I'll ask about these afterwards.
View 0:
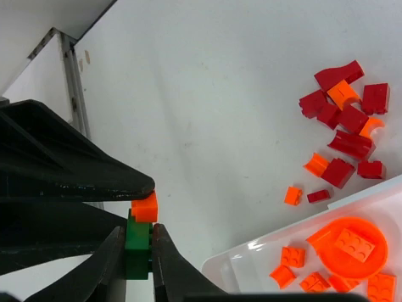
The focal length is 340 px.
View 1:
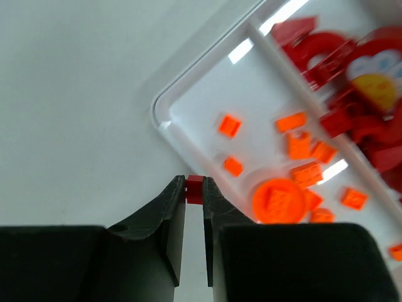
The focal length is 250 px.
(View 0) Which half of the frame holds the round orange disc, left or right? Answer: Right.
